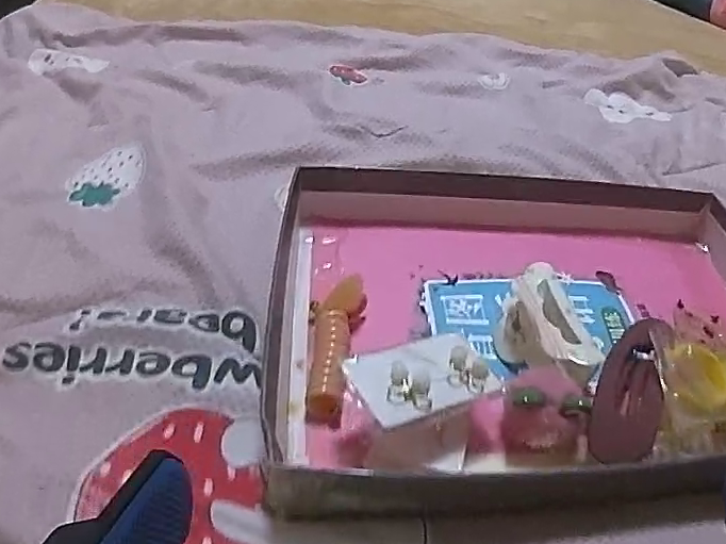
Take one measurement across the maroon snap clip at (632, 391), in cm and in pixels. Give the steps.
Actual size ≈ 3.3 cm
Opposite edges: (596, 384), (664, 399)
Size in pixels = √((664 - 596)² + (399 - 384)²) = 70 px
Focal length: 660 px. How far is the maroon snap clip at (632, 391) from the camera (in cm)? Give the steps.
Depth = focal length × actual size / size in pixels = 660 × 3.3 / 70 = 31.1 cm
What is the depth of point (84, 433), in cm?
26.5
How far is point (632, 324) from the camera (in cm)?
38.6
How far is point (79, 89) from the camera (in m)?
0.514
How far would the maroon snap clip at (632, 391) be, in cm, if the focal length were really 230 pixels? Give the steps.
Depth = focal length × actual size / size in pixels = 230 × 3.3 / 70 = 10.8 cm
